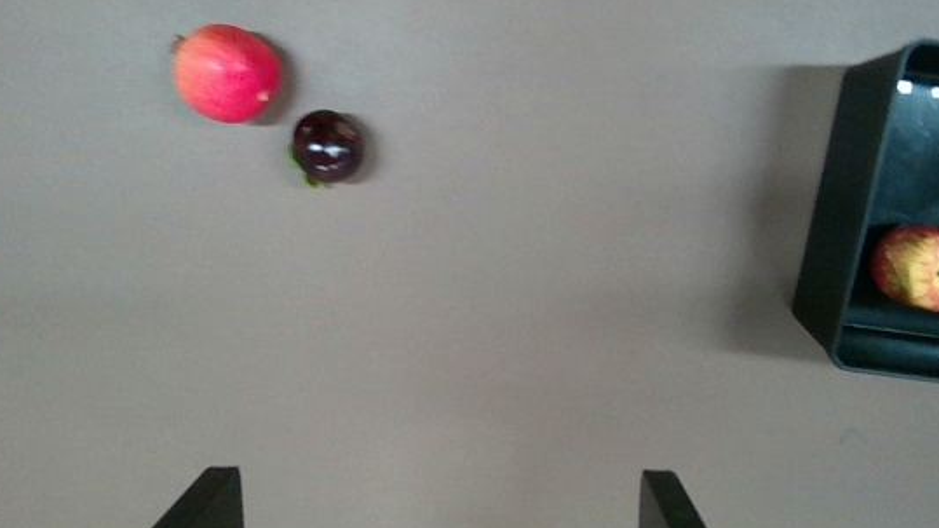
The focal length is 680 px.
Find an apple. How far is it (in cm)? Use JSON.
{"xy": [931, 269], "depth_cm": 52.0}
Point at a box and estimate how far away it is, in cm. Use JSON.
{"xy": [852, 225], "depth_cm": 50.0}
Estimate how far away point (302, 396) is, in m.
0.637
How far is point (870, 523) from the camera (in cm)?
63.3
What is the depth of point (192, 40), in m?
0.524
